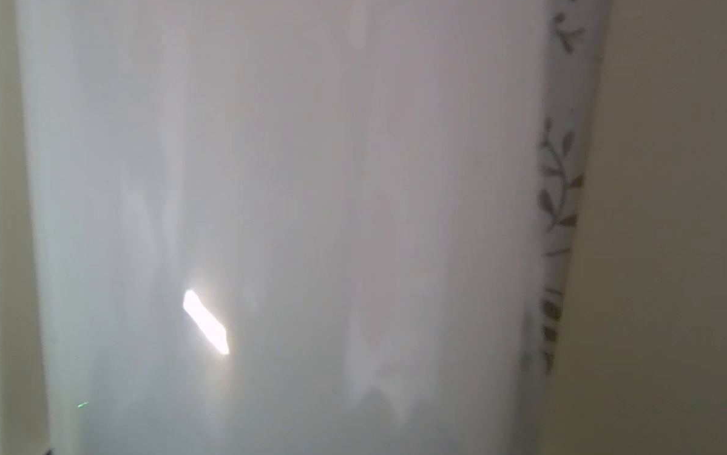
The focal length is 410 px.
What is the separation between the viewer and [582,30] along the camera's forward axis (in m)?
0.097

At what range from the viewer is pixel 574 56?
0.098 metres

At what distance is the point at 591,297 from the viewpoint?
112 millimetres

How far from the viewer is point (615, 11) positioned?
3.80 inches

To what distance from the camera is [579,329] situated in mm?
114

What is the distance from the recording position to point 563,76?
0.324ft

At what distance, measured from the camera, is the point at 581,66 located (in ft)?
0.324
